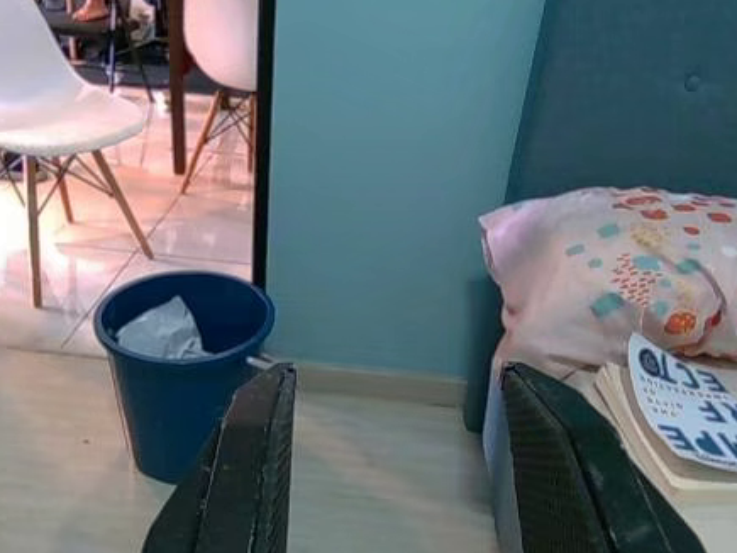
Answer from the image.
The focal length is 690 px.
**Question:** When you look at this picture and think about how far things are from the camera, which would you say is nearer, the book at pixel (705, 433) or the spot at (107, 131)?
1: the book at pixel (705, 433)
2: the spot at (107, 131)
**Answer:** 1: the book at pixel (705, 433)

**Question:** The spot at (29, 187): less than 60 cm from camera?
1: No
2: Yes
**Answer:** 1: No

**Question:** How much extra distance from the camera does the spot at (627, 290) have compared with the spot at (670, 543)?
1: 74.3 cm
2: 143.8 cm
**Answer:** 1: 74.3 cm

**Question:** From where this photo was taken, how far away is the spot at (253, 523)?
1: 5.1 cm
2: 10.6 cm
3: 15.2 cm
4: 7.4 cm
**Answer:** 4: 7.4 cm

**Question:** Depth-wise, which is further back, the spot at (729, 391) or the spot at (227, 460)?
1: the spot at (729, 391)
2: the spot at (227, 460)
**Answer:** 1: the spot at (729, 391)

